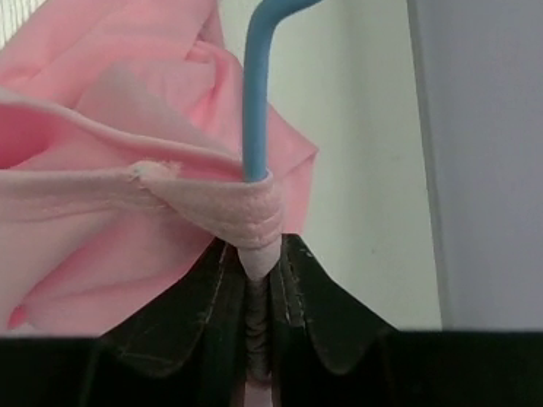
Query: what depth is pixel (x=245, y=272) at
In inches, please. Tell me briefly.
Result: Estimated at 4.4 inches.
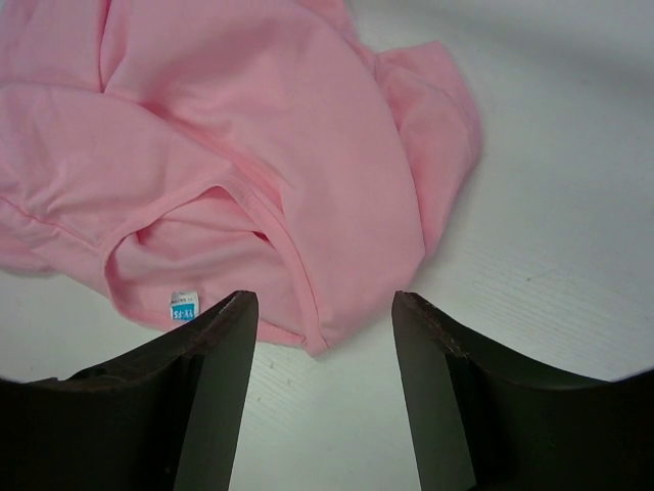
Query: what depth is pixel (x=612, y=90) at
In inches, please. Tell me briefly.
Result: Estimated at 10.7 inches.
